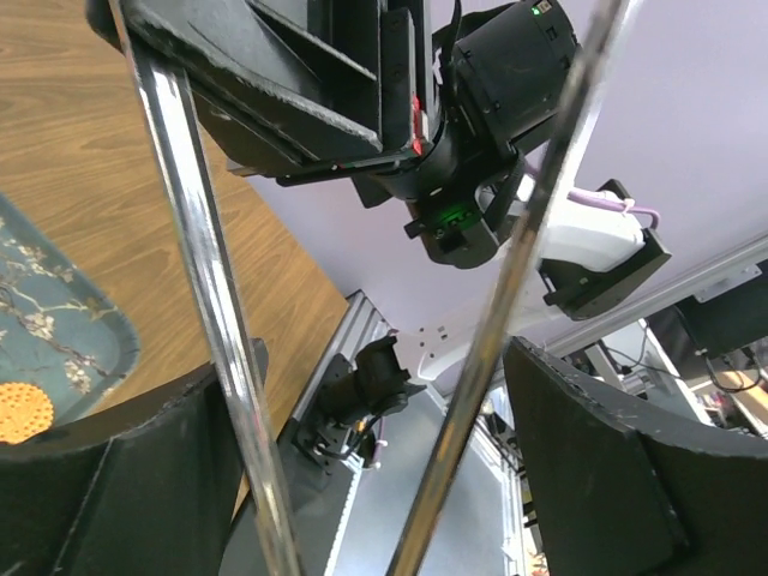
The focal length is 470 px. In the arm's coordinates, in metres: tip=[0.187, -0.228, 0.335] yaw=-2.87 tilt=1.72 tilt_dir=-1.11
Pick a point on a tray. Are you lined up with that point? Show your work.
Tray: pixel (67, 342)
Going straight down, the gripper lands: left of the image
Error right in the image ~ -0.042 m (as if seen from straight overhead; perspective puts the point's pixel right of the landing spot)
Error up in the image ~ 0.191 m
Image right, in the arm's axes = (cos(yaw), sin(yaw)) = (cos(-2.87), sin(-2.87)) = (-0.963, -0.268)
Image up, in the arm's axes = (-sin(yaw), cos(yaw)) = (0.268, -0.963)
Move = error right * image right + error up * image up = -0.042 * (-0.963, -0.268) + 0.191 * (0.268, -0.963) = (0.092, -0.173) m
Goal = tip + move = (0.187, -0.228) + (0.092, -0.173) = (0.279, -0.401) m
Distance to move = sqrt(0.092**2 + (-0.173)**2) = 0.196 m
Lined up (within 0.02 m)? 0.196 >= 0.02, so no
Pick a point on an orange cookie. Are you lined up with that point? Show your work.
Orange cookie: pixel (25, 405)
Going straight down, the gripper lands: left of the image
Error right in the image ~ -0.040 m (as if seen from straight overhead; perspective puts the point's pixel right of the landing spot)
Error up in the image ~ 0.118 m
Image right, in the arm's axes = (cos(yaw), sin(yaw)) = (cos(-2.87), sin(-2.87)) = (-0.963, -0.268)
Image up, in the arm's axes = (-sin(yaw), cos(yaw)) = (0.268, -0.963)
Move = error right * image right + error up * image up = -0.040 * (-0.963, -0.268) + 0.118 * (0.268, -0.963) = (0.070, -0.103) m
Goal = tip + move = (0.187, -0.228) + (0.070, -0.103) = (0.257, -0.331) m
Distance to move = sqrt(0.070**2 + (-0.103)**2) = 0.125 m
Lined up (within 0.02 m)? 0.125 >= 0.02, so no
